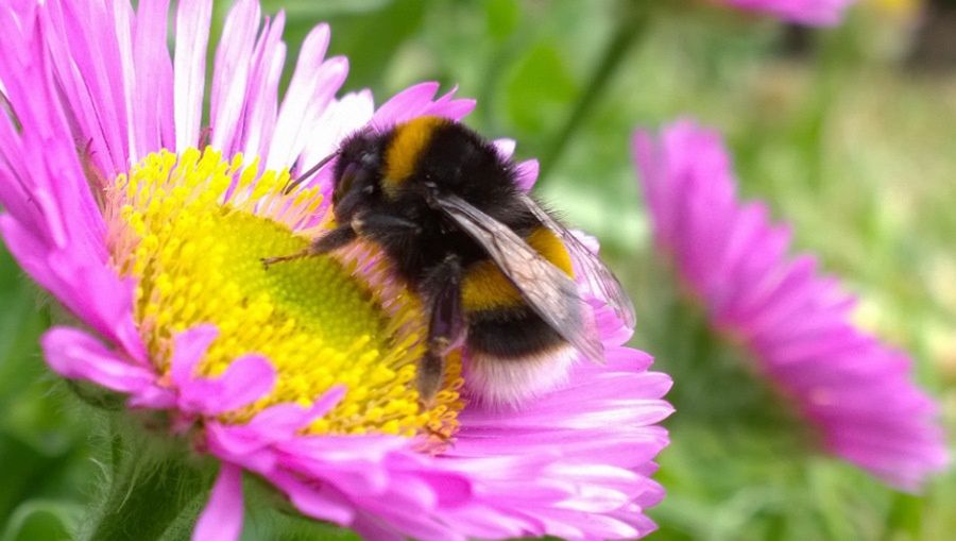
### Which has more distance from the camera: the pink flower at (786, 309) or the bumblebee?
pink flower

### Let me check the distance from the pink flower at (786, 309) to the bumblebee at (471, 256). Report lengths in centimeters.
5.5

